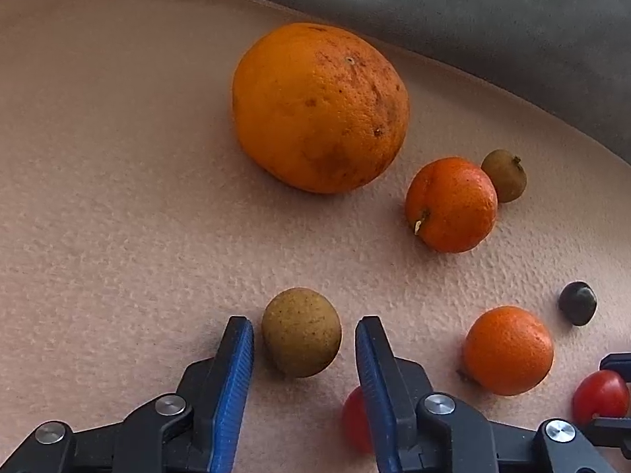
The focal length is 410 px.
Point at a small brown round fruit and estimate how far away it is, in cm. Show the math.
Pixel: (299, 320)
Edges: (288, 290), (316, 373)
Span in the image = √((316 - 288)² + (373 - 290)²) = 88 px
Real span ≈ 2.7 cm
Distance = focal length × real span / span in the image = 410 × 2.7 / 88 = 12.6 cm
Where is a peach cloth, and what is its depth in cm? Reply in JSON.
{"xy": [32, 218], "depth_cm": 11.5}
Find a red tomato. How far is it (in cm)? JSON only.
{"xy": [354, 418], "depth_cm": 11.0}
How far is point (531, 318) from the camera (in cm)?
13.7
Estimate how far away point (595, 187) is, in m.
0.28
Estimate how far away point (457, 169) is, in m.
0.16
